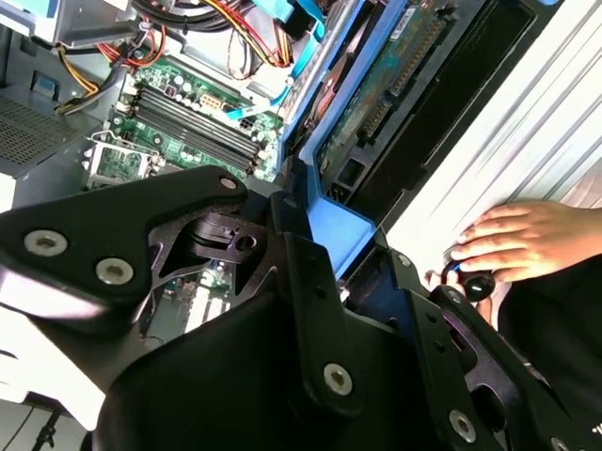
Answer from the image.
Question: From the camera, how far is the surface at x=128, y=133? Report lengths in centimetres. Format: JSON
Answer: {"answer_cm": 39}

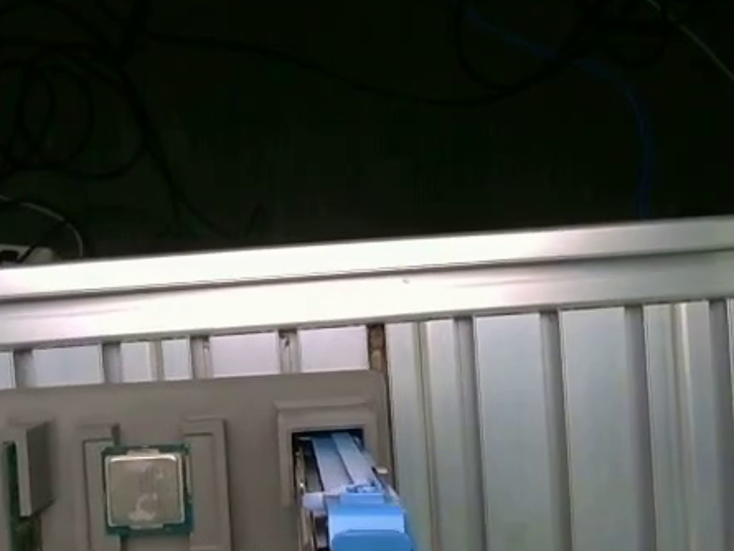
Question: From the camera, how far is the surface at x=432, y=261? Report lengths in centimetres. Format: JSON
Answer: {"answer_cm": 30}

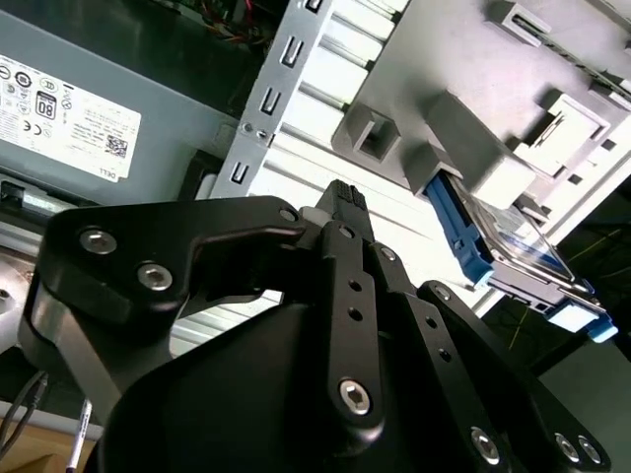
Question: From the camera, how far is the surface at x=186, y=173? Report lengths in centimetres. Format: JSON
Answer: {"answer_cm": 19}

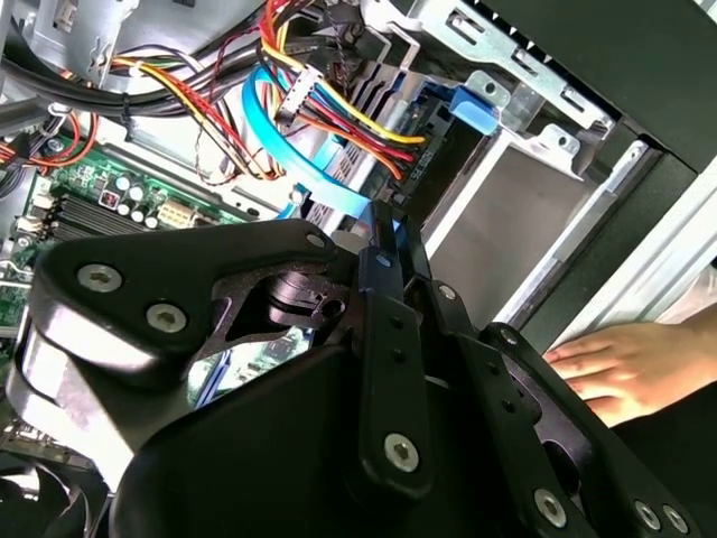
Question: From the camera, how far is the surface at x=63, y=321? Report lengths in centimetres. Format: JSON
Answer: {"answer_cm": 7}

